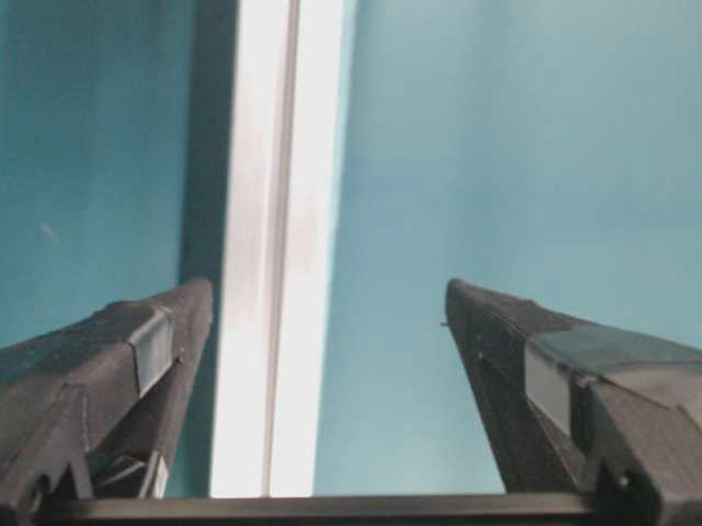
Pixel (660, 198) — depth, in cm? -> 28.6 centimetres.
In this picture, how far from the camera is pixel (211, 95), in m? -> 0.268 metres.
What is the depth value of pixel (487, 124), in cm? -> 28.6 centimetres.
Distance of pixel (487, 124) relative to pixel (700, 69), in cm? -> 9.2 centimetres.
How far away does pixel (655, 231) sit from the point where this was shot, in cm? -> 28.5 centimetres.
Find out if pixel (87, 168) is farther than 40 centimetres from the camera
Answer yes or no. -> No.
